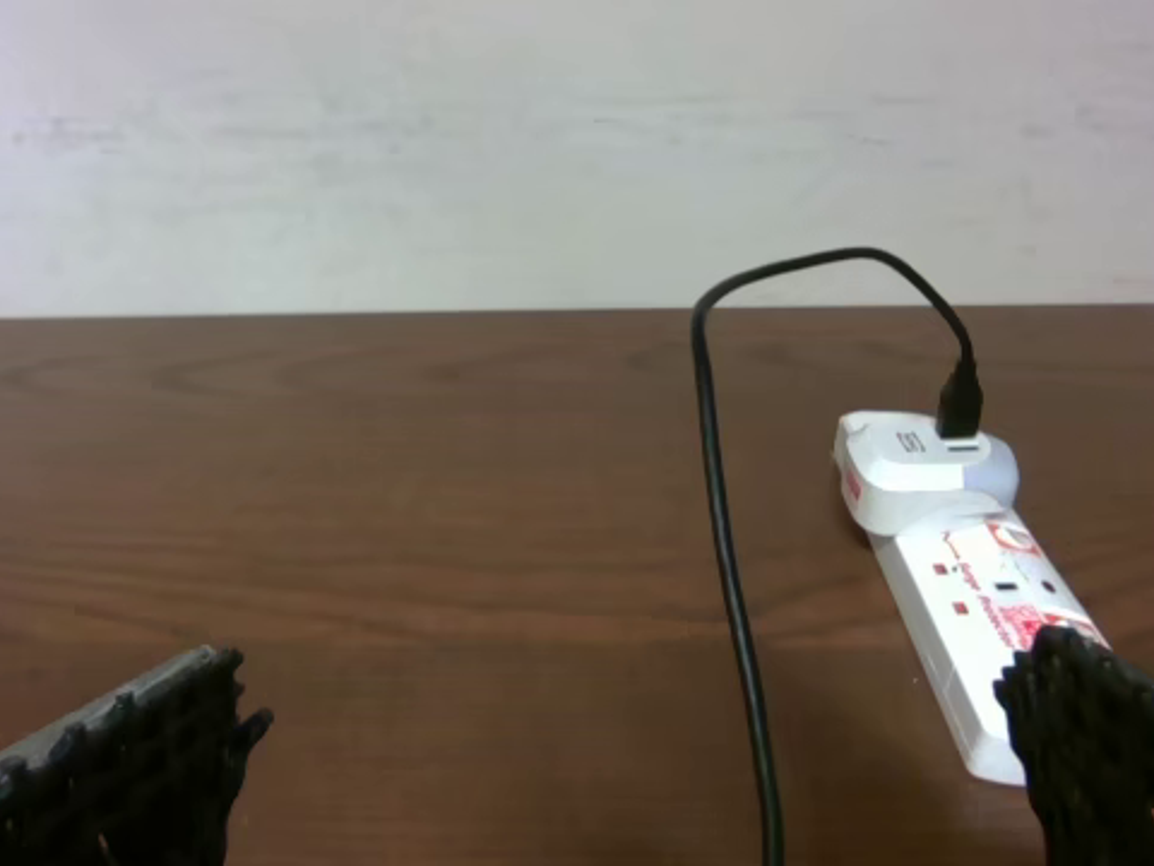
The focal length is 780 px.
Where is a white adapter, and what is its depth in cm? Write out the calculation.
Position in the image: (979, 590)
Endpoints: (902, 614), (1040, 551)
Apparent span = √((1040 - 902)² + (614 - 551)²) = 152 px
Actual span ≈ 6.5 cm
Distance from the camera = focal length · actual span / apparent span = 780 · 6.5 / 152 = 33.4 cm
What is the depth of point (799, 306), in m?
0.602
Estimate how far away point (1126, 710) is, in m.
0.075
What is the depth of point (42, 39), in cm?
52.3
